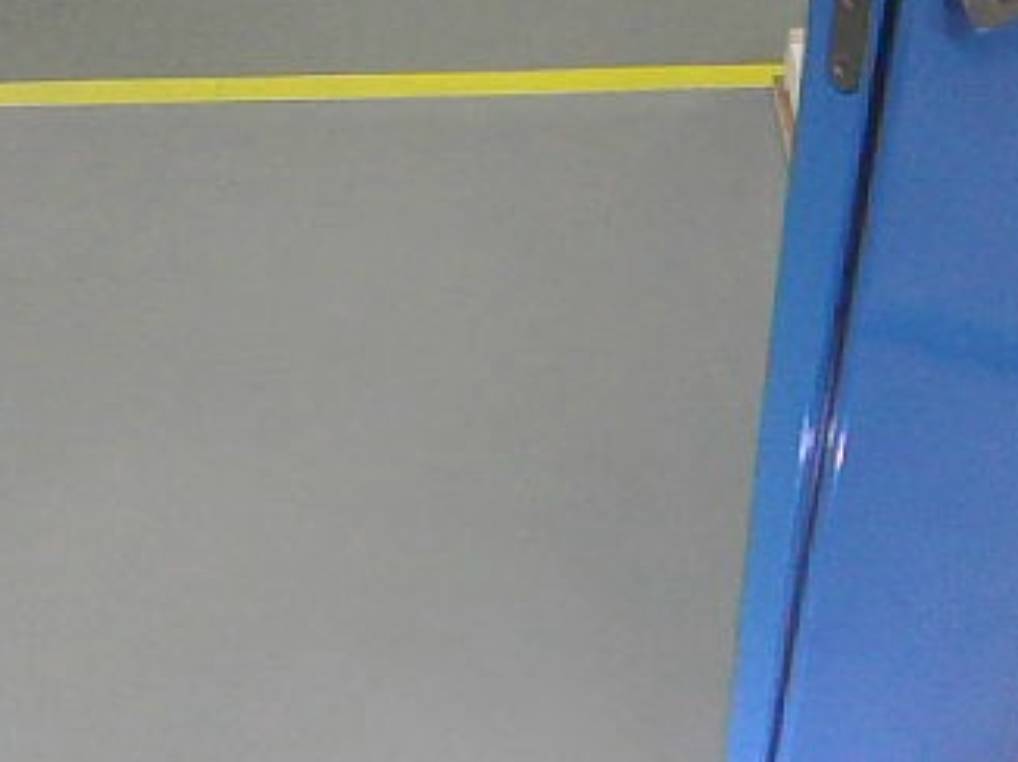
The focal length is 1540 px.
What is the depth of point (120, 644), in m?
1.560
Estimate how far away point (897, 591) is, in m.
0.984
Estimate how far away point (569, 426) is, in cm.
173.6
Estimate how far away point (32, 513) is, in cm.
168.9
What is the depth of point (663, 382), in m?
1.789
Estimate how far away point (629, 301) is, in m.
1.868
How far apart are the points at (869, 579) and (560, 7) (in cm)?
156.7
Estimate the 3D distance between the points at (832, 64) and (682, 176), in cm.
140.7
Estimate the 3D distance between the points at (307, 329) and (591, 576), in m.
0.511
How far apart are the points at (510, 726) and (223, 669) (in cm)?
29.6
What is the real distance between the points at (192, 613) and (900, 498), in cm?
90.4
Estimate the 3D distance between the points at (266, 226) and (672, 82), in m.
0.609
